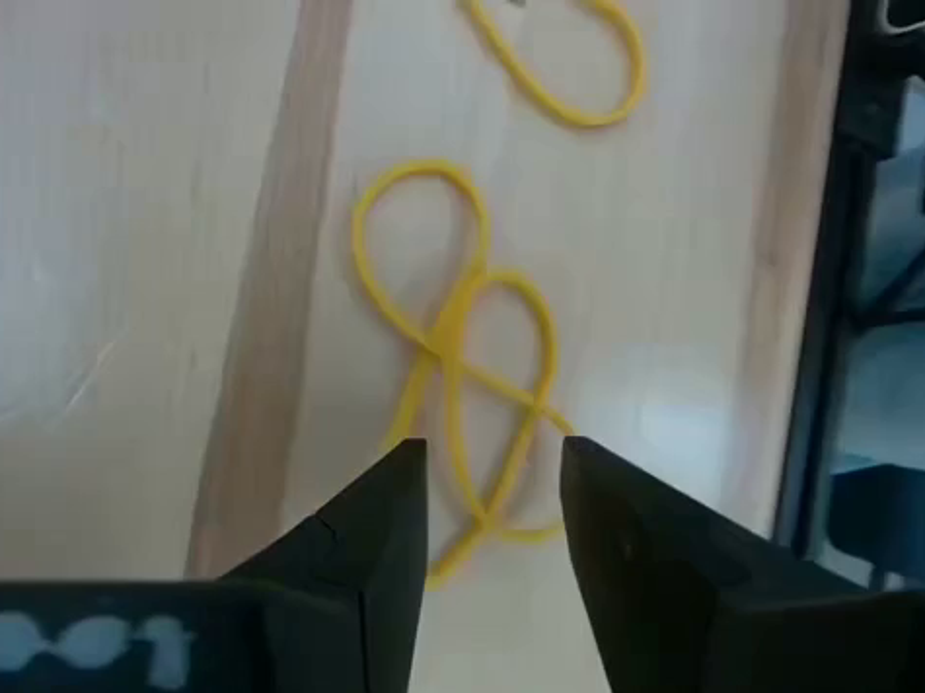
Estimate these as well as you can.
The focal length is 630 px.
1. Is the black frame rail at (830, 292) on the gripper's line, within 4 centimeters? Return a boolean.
False
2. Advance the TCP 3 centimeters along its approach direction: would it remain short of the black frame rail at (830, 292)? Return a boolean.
True
